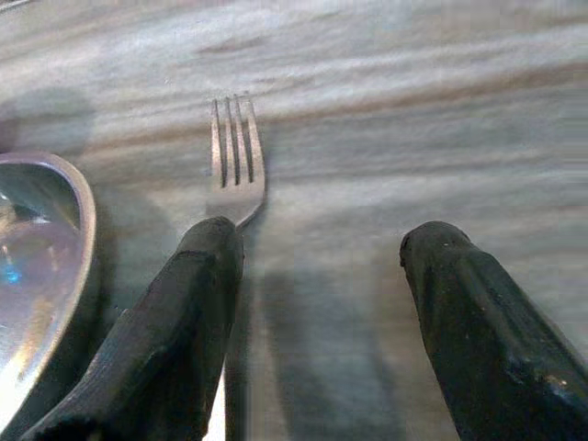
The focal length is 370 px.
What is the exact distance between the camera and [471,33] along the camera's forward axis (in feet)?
0.531

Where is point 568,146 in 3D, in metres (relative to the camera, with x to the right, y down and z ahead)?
(0.090, -0.022, 0.117)

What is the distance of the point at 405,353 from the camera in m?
0.094

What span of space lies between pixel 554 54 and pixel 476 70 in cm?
2.8

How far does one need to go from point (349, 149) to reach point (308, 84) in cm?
4.9

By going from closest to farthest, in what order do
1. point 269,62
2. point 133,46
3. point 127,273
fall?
1. point 127,273
2. point 269,62
3. point 133,46

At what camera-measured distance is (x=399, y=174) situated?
0.419 ft

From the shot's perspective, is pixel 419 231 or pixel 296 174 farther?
pixel 296 174

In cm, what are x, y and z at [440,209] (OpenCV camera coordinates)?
(4.7, -0.2, 11.6)

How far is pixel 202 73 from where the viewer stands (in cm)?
20.1

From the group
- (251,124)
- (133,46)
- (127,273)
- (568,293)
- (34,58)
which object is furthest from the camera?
(34,58)

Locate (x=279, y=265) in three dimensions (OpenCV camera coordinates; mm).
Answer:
(-4, 16, 119)

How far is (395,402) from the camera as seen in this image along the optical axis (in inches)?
3.47

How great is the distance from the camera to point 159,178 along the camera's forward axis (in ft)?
0.520

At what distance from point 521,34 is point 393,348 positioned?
143mm

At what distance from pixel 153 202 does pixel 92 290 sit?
44 millimetres

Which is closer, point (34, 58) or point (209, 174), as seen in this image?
point (209, 174)

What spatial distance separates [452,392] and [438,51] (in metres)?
0.140

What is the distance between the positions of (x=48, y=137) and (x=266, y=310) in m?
0.177

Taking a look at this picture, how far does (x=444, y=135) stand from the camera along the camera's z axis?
13.3cm

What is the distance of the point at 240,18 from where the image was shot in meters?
0.228

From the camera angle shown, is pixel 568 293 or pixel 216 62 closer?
pixel 568 293

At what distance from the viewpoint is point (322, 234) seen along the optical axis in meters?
0.121
